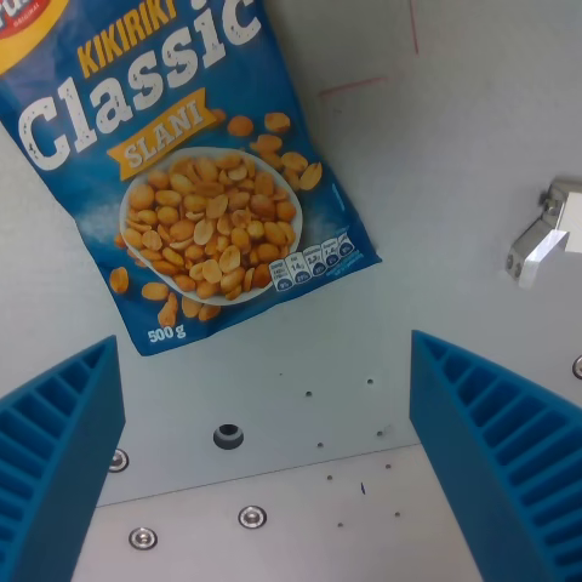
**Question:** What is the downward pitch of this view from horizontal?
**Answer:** approximately 67°

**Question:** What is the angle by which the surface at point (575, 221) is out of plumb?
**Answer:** approximately 87°

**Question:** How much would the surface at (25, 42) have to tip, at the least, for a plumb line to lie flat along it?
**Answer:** approximately 88°

